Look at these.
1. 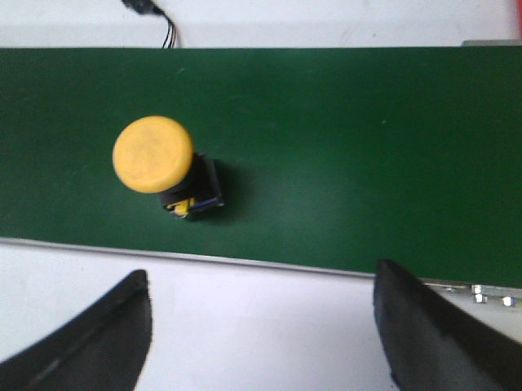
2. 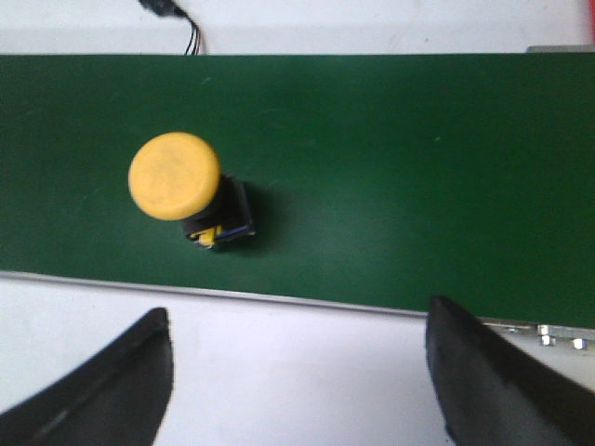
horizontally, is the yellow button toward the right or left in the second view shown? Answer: Left.
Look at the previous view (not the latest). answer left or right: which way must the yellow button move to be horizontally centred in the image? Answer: Right.
